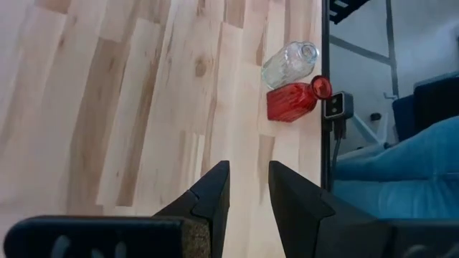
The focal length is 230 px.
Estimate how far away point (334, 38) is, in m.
1.716
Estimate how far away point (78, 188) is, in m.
0.291
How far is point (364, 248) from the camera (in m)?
0.043
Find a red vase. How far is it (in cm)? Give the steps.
Pixel: (292, 99)
Edges: (291, 83), (304, 114)
Apparent size = sqrt((304 - 291)^2 + (114 - 83)^2) = 34 px
Real size: about 5.4 cm
Distance = focal length * real size / apparent size = 230 * 5.4 / 34 = 36.5 cm
